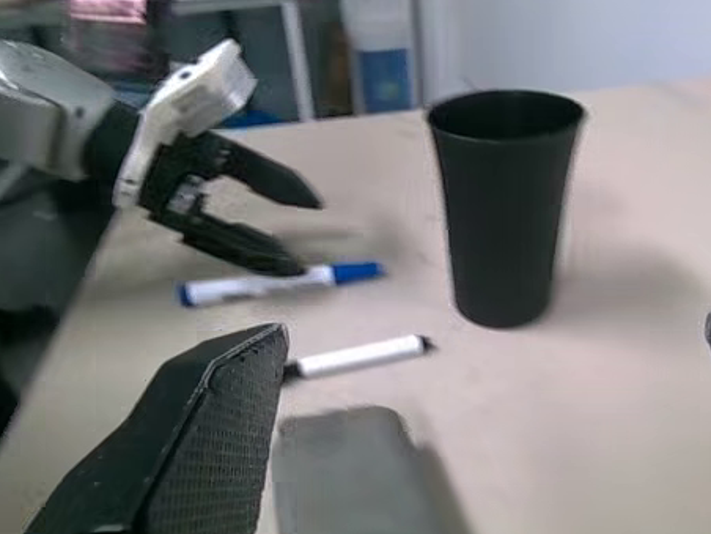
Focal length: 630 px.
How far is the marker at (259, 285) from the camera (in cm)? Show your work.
Physical span ~ 12.8 cm
Opposite edges: (179, 296), (383, 270)
Apparent span = sqrt((383 - 179)**2 + (296 - 270)**2) = 206 px
Depth = focal length * physical span / apparent span = 630 * 12.8 / 206 = 39.1 cm
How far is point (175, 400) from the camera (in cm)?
6.9
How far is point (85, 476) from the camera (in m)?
0.06
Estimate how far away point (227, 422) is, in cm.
7.5
